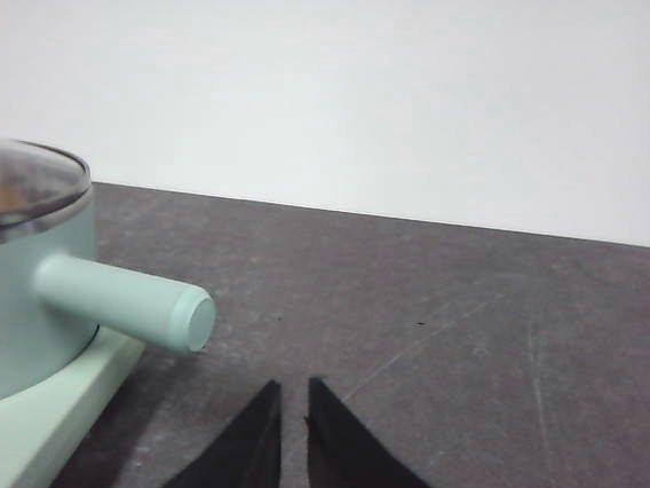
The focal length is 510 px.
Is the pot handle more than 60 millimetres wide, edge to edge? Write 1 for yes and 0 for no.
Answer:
0
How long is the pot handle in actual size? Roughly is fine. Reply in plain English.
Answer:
Based on the photo, the length of the pot handle is estimated at 86 millimetres.
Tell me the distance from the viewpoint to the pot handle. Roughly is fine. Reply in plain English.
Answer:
Relative to the camera, the pot handle sits at a depth of 222 millimetres.
